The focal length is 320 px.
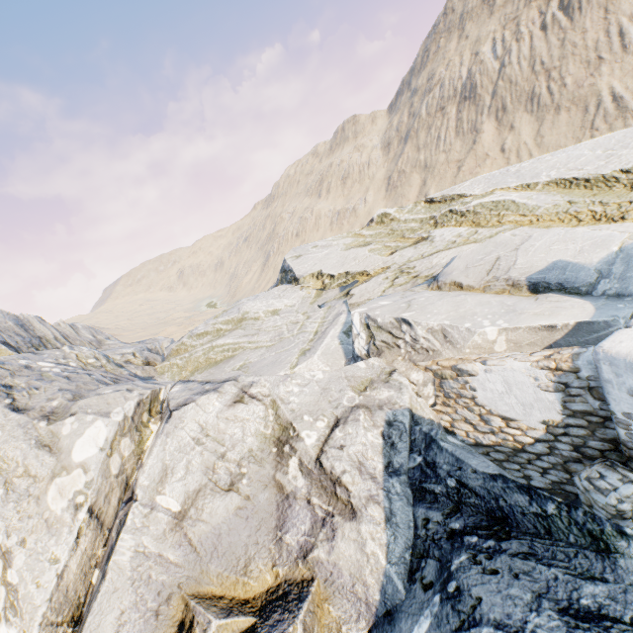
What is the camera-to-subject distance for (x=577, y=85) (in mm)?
36281

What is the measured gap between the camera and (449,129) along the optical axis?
52156 mm

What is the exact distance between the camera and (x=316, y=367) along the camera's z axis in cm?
947

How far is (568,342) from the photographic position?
6434mm

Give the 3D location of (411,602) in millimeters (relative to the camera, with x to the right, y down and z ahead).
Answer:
(1243, 3728, 4121)

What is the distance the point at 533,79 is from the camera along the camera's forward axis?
4138cm

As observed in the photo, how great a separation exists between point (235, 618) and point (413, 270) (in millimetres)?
10862

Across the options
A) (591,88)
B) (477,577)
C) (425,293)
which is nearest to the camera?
(477,577)

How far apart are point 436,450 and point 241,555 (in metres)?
3.69

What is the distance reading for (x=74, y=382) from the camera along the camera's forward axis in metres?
8.60

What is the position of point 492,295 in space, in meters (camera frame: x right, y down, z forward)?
(4.39, -0.53, 7.91)

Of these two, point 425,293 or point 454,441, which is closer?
point 454,441

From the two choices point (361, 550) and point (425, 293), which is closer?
point (361, 550)

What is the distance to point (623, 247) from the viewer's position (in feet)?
24.4

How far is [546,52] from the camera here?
4109 centimetres

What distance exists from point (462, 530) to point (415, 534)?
2.21 ft

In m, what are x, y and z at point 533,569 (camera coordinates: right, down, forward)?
(2.56, 2.98, 3.73)

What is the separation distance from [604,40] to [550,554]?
5504 cm

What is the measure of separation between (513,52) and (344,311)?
56.7 metres

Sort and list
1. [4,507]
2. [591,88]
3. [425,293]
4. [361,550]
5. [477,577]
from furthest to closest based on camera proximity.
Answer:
[591,88]
[425,293]
[4,507]
[361,550]
[477,577]

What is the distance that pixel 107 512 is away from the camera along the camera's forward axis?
6094 mm

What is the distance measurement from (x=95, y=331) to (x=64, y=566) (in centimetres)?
2479
